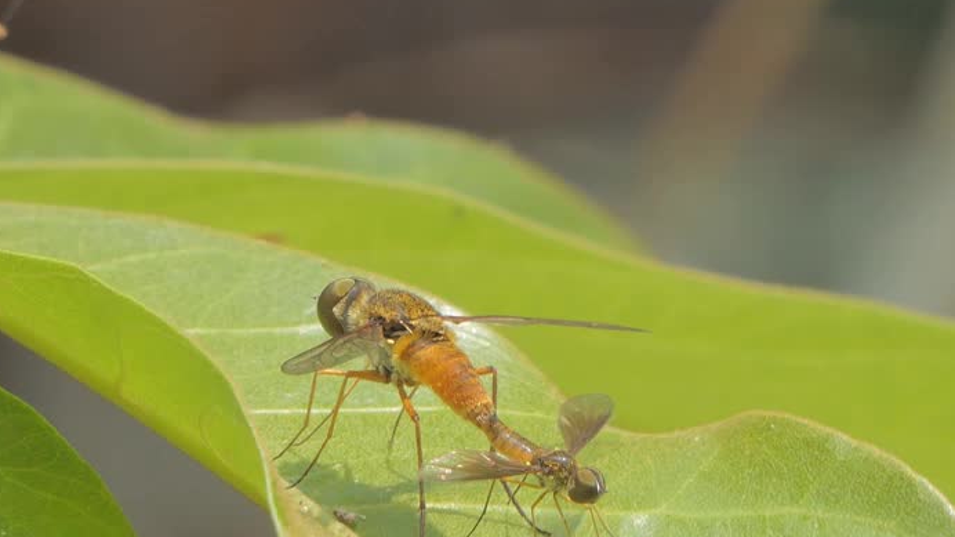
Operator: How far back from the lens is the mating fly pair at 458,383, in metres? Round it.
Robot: approximately 0.09 m
